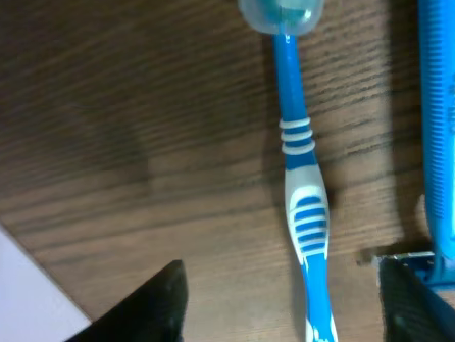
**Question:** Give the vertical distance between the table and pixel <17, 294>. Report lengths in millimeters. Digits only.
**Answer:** 17

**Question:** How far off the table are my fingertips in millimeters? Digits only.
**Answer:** 29

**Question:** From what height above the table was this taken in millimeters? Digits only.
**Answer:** 95

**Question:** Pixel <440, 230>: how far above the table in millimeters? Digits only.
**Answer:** 16

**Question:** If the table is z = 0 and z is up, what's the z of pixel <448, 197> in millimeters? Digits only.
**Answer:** 16

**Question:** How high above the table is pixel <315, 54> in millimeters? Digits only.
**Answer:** 0

